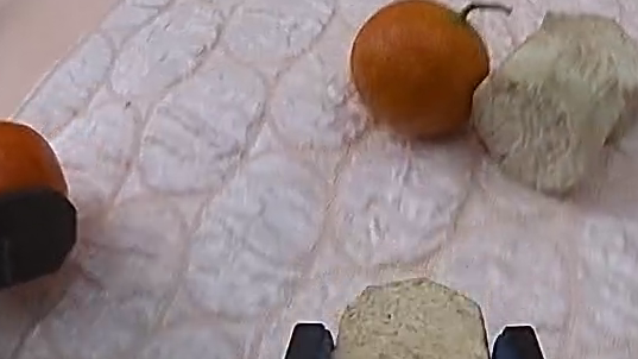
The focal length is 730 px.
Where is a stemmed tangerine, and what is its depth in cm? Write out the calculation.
Pixel: (416, 67)
Edge pixels: (395, 132), (440, 1)
Size in pixels = √((440 - 395)² + (132 - 1)²) = 139 px
Physical size ≈ 3.3 cm
Depth = focal length × physical size / size in pixels = 730 × 3.3 / 139 = 17.3 cm
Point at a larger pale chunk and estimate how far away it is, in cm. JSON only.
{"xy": [566, 100], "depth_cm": 14.9}
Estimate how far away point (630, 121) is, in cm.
17.5
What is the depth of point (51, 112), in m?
0.194
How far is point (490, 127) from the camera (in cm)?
16.6
